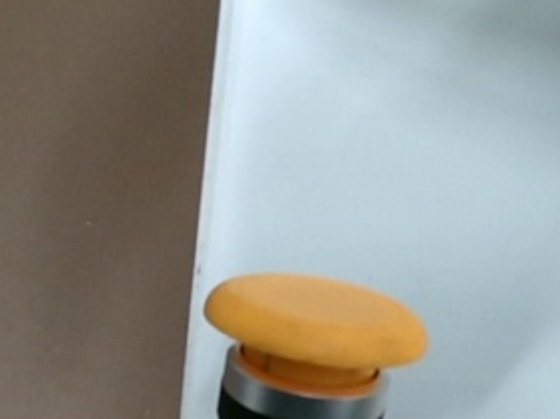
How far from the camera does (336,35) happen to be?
0.199m

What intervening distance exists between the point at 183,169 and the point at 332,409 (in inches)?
11.89

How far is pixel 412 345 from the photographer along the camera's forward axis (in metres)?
0.133

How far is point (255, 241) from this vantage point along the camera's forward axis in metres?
0.205

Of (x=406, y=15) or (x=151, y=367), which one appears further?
(x=151, y=367)

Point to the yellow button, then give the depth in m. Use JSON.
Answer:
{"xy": [312, 353], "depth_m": 0.126}

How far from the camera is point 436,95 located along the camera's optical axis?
0.675 ft

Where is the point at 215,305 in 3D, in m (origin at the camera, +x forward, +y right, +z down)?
(0.132, -0.011, 0.017)

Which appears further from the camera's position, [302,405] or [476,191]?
[476,191]

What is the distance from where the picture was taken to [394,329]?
0.131 meters

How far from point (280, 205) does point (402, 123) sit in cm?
3.9

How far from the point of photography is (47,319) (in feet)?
1.427

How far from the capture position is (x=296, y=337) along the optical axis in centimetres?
12.7

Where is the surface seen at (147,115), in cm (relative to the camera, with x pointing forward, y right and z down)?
(41.5, -6.8, -4.7)

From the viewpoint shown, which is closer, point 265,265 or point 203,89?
point 265,265

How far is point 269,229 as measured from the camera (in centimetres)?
20.6

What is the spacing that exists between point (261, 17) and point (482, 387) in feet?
0.395

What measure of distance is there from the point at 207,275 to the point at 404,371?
0.215 ft
